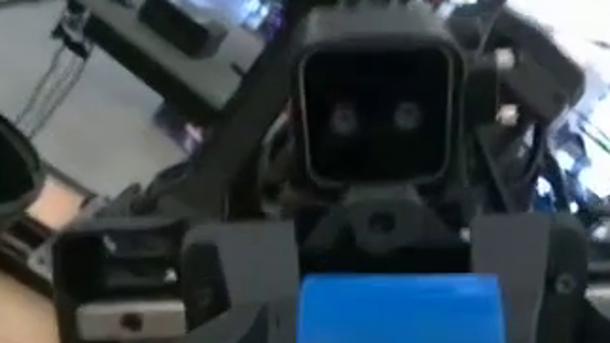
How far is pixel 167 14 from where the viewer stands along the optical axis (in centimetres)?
98.2

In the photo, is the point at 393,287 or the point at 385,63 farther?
the point at 385,63

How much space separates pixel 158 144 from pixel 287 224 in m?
3.125

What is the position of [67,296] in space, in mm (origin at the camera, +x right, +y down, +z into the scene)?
(-66, 35, 175)

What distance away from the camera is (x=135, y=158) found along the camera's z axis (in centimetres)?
293.4

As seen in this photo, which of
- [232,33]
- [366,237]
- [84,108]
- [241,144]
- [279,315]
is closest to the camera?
[279,315]

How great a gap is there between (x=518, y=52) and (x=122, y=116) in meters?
3.160

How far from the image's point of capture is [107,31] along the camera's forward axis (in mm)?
955

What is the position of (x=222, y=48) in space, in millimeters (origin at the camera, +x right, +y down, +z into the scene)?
(-140, -212, 1098)

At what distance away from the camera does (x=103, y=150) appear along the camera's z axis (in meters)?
2.822

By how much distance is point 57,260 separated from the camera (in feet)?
0.570

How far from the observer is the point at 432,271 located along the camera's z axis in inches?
6.81

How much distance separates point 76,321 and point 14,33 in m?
3.442

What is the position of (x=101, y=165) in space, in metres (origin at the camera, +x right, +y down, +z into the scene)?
(-0.858, -0.019, 2.701)

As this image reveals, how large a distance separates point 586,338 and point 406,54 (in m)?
0.098

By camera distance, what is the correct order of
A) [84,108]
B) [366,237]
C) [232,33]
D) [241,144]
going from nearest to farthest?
[366,237] → [241,144] → [232,33] → [84,108]

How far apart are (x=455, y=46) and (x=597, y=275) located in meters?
0.079

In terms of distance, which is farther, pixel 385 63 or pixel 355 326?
pixel 385 63

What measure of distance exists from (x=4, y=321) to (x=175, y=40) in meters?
0.564

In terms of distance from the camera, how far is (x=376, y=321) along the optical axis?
9.2 cm

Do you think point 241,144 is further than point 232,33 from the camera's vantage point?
No

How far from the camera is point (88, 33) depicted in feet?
3.202

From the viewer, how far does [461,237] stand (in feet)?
0.564
